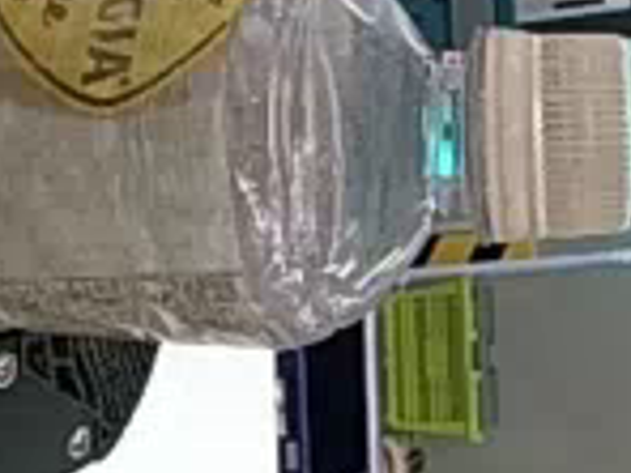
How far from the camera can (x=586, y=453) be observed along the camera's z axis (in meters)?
2.17

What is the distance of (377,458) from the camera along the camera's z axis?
203.2 centimetres

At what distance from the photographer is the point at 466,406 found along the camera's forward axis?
192.9 centimetres

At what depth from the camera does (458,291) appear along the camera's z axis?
198.1cm

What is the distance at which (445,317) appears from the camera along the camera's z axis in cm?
198.9

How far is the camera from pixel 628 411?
7.005ft

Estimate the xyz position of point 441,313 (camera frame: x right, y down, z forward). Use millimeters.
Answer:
(273, 163, 1995)

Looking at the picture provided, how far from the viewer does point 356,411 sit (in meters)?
2.13

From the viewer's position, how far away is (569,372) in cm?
219.8

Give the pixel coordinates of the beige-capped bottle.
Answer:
(91,142)

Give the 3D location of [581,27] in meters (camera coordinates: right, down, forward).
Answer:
(0.441, -0.346, 1.470)
